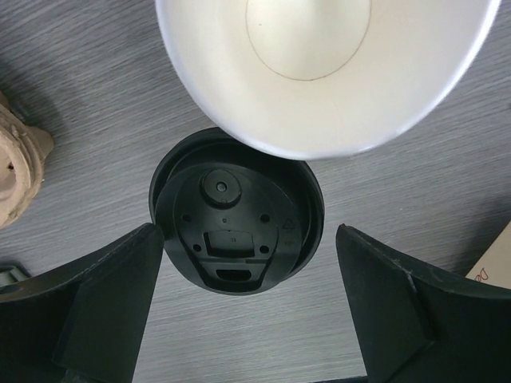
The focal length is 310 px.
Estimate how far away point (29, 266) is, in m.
0.315
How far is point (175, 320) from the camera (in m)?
0.332
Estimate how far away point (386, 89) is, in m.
0.105
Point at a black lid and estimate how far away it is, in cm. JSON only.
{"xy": [238, 211], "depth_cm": 14.1}
